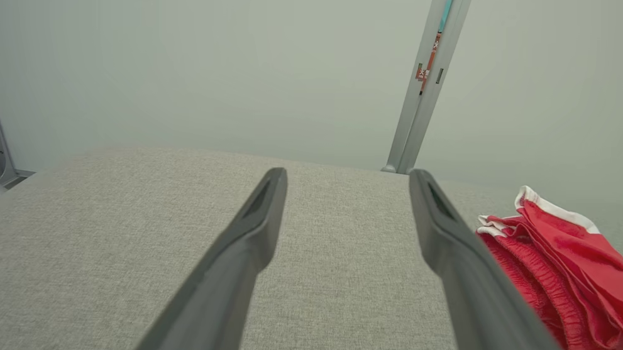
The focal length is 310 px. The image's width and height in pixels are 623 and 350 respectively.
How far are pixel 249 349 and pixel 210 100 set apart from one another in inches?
24.22

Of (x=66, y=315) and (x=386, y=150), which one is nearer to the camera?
(x=66, y=315)

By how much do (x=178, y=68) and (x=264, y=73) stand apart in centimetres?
19.0

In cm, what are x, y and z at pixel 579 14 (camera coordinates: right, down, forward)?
(57.8, -34.8, 58.7)

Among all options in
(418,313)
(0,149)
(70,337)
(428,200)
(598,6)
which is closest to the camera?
(428,200)

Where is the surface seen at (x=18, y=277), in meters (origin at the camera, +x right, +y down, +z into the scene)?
(-0.223, 0.078, 0.242)

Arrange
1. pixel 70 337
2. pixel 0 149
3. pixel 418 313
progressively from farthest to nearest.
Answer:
1. pixel 0 149
2. pixel 418 313
3. pixel 70 337

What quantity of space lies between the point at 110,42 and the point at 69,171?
1.384ft

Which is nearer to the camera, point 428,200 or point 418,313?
point 428,200

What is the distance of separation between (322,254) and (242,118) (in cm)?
52.3

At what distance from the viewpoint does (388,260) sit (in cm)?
29.3

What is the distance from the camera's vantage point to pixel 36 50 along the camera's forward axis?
680 millimetres

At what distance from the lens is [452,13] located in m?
0.605

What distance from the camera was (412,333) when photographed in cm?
23.2

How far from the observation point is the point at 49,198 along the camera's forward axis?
331 mm

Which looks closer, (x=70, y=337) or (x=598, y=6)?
(x=70, y=337)

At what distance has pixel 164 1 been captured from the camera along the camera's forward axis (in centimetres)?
62.1

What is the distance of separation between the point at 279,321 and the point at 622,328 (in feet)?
0.787

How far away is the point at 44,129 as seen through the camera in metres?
0.771

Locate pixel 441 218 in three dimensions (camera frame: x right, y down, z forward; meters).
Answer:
(0.035, 0.012, 0.080)

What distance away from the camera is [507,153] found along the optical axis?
2.474ft

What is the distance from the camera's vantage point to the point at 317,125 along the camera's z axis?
0.739 metres

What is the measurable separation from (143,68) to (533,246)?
77.4 cm
